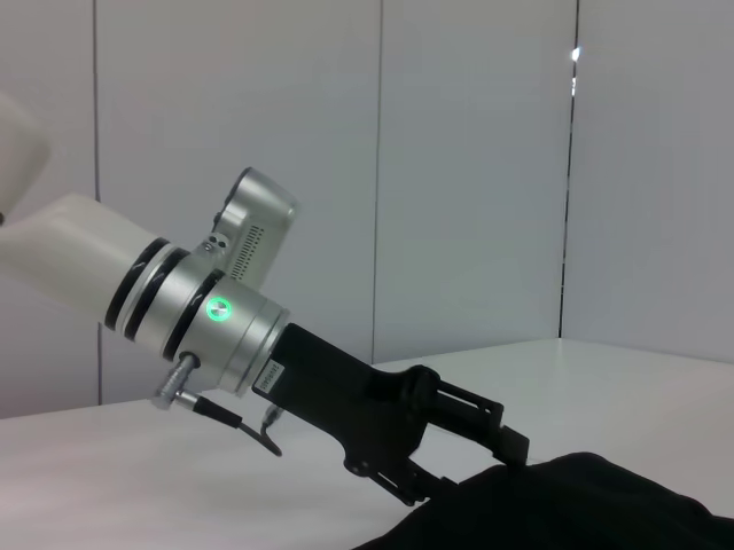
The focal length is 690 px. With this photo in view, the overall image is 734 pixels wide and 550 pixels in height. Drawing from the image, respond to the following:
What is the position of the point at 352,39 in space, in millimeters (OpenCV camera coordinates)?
(-30, -336, 988)

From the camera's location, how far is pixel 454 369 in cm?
97.2

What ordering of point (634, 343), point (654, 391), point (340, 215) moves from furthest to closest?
point (634, 343) > point (340, 215) > point (654, 391)

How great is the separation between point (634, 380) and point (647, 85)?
495 mm

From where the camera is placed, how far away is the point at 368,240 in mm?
1034

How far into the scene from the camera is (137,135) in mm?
834

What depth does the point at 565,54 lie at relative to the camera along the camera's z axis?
3.981 ft

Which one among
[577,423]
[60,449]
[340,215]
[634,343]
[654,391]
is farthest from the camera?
[634,343]

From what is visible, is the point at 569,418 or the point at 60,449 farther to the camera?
the point at 569,418

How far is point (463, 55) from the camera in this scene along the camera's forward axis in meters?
1.096

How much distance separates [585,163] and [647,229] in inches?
6.41

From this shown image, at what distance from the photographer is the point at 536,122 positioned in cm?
119.1

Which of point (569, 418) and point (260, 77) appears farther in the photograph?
point (260, 77)

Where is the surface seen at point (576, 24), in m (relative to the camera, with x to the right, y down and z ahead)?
(0.351, -0.438, 1.217)

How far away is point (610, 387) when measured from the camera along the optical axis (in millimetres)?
885

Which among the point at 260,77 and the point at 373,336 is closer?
the point at 260,77

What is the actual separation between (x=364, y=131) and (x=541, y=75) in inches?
14.61

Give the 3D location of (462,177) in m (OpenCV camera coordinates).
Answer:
(0.143, -0.161, 1.118)

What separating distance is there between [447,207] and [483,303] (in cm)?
17.7

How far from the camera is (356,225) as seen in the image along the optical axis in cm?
101.9

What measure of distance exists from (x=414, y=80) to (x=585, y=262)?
0.443 meters

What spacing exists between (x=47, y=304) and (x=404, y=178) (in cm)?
52.6

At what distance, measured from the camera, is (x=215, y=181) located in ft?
2.929
